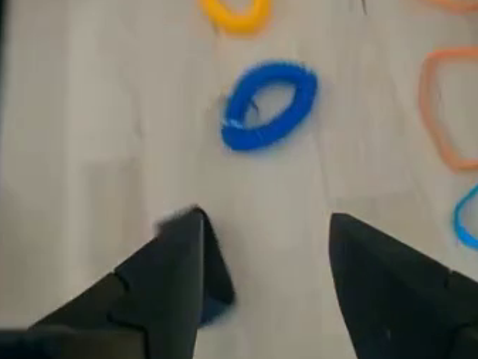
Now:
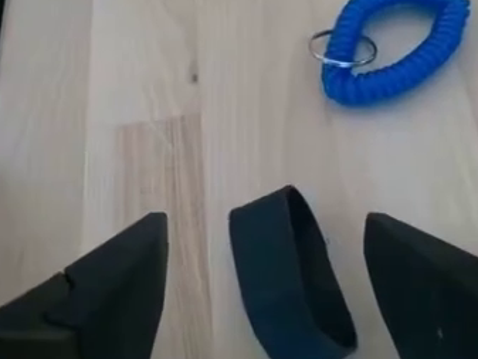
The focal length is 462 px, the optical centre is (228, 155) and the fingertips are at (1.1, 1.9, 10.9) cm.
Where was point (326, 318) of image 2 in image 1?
[216, 289]
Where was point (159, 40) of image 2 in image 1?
[115, 103]
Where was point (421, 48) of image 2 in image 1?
[286, 113]
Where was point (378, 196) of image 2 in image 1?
[255, 212]
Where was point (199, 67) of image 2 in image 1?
[142, 124]
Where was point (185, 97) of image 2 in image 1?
[132, 144]
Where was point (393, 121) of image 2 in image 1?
[268, 161]
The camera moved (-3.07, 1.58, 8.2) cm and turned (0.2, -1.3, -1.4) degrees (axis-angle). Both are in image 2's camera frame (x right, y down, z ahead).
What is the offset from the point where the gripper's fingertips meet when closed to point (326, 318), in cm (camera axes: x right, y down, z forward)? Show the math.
Same point in image 1: (216, 289)
Lens distortion: small
With the camera's turn undone = (216, 289) rotated by (-0.2, 1.3, 1.4) degrees = (223, 290)
Disparity in x = 223 - 326 = -103 px
Pixels from centre = 223 - 228 = -5 px
Depth = (focal length · move right - pixels from centre · move ahead) / disparity = (462 · (-3.07) - (-5) · 8.2) / (-103) = (-1418.34 - (-41)) / (-103) = -1377.34 / (-103) = 13.4 cm
Right of the camera = (x - centre x) · depth / focal length = (326 - 228) · 13.4 / 462 = 2.8 cm
Down from the camera = (y - centre y) · depth / focal length = (318 - 155) · 13.4 / 462 = 4.7 cm
From the fingertips = (right, down, depth) - fingertips = (2.8, 4.7, 13.4) - (1.1, 1.9, 10.9) = (1.7, 2.8, 2.5) cm
Between the fingers? no
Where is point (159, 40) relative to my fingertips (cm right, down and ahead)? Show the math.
Same point in image 1: (115, 103)
Lens distortion: small
With the camera's turn undone = (115, 103) rotated by (-0.2, 1.3, 1.4) degrees = (127, 102)
Disparity in y = 102 - 40 = 62 px
Pixels from centre = 102 - 155 = -53 px
Depth = (focal length · move down - pixels from centre · move ahead) / disparity = (462 · 1.58 - (-53) · 8.2) / 62 = (729.96 - (-434.6)) / 62 = 1164.56 / 62 = 18.8 cm
Right of the camera = (x - centre x) · depth / focal length = (159 - 228) · 18.8 / 462 = -2.8 cm
Down from the camera = (y - centre y) · depth / focal length = (40 - 155) · 18.8 / 462 = -4.7 cm
From the fingertips = (right, down, depth) - fingertips = (-2.8, -4.7, 18.8) - (1.1, 1.9, 10.9) = (-3.9, -6.6, 7.9) cm
Between the fingers? no
